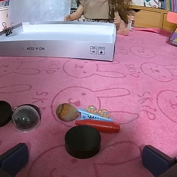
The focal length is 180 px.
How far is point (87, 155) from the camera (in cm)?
15.2
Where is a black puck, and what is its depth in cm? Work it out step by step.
Location: (83, 144)
Opposite edges: (64, 142), (100, 142)
Apparent size = 100 - 64 = 36 px
True size: about 3.2 cm
Depth = focal length * true size / apparent size = 180 * 3.2 / 36 = 16.0 cm
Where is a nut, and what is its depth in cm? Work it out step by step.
Location: (67, 112)
Opposite edges: (57, 116), (76, 107)
Apparent size = sqrt((76 - 57)^2 + (116 - 107)^2) = 21 px
True size: about 2.2 cm
Depth = focal length * true size / apparent size = 180 * 2.2 / 21 = 18.9 cm
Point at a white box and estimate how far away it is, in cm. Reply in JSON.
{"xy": [50, 49], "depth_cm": 32.9}
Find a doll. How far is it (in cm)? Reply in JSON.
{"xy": [101, 1], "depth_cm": 50.7}
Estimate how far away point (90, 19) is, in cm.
55.1
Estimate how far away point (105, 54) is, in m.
0.320
